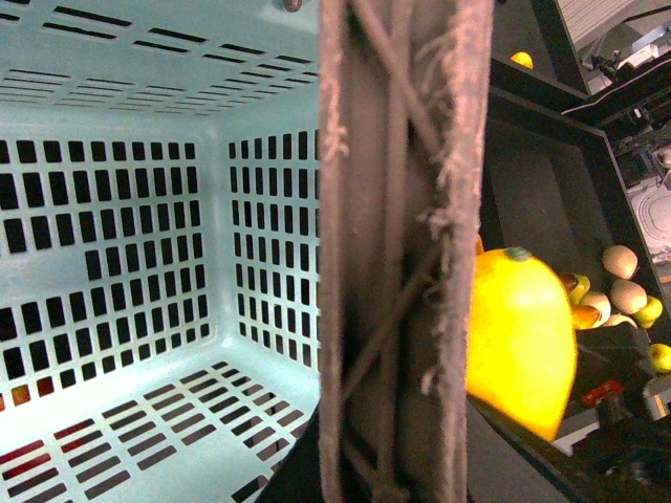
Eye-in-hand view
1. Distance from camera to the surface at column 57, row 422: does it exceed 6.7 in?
yep
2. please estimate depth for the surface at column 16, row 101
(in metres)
0.223 m
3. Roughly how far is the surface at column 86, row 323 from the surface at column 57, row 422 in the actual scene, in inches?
2.7 in
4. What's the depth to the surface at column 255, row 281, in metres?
0.339 m
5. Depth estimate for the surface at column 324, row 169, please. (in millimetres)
52 mm
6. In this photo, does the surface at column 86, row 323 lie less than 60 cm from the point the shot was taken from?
yep
